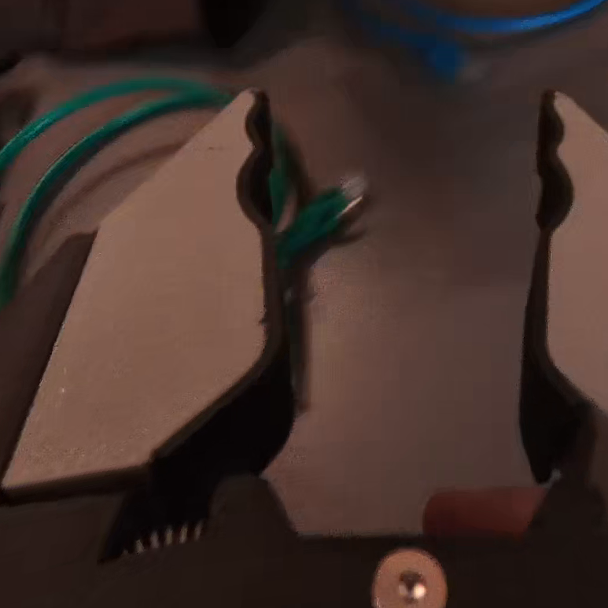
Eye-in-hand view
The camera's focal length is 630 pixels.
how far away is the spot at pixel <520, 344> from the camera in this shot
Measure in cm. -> ~21.1 cm
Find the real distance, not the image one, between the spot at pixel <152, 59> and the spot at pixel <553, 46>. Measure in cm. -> ~21.3 cm
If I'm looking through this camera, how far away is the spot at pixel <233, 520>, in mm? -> ~65 mm
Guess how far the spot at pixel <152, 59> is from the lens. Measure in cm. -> ~34.0 cm
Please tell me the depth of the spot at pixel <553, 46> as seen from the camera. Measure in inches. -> ~9.7 in
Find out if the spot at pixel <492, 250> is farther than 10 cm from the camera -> yes
